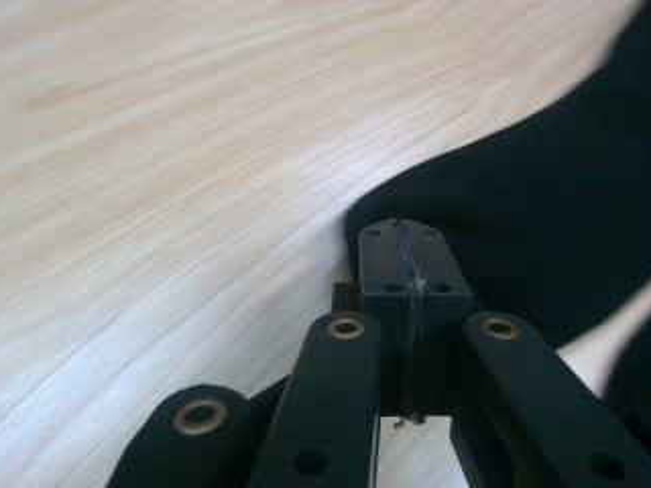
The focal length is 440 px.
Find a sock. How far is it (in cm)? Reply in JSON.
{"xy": [566, 202], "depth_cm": 16.8}
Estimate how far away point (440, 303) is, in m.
0.08
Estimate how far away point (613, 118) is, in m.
0.19
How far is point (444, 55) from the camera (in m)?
0.20
